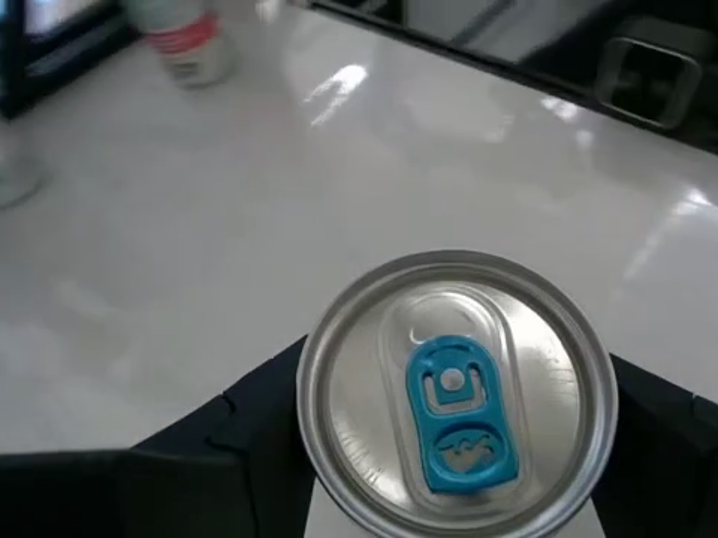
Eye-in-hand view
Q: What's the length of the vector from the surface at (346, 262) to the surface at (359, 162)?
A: Close to 8.1 cm.
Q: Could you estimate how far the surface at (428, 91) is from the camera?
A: I'd say 35.2 cm.
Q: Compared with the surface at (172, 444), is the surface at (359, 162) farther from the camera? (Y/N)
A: Y
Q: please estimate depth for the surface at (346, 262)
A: It's 28.0 cm away.
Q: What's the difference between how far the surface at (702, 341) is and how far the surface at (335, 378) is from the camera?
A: Something like 13.3 cm.
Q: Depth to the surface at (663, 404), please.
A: 6.9 cm or so.
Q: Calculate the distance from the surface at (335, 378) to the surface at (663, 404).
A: I'd say 5.1 cm.
